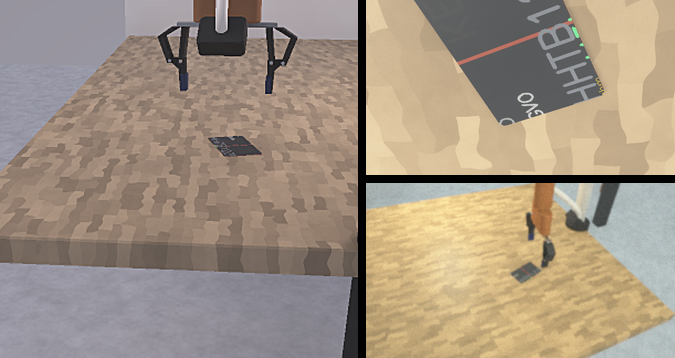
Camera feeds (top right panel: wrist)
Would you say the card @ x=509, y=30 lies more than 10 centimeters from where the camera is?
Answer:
yep
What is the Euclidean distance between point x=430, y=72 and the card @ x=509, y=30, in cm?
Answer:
~4.3 centimeters
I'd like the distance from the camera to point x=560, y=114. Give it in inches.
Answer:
~8.8 inches
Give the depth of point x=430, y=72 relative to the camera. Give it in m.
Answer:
~0.206 meters
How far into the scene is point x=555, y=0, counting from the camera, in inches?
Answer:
~7.1 inches
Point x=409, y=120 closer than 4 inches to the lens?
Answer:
nope
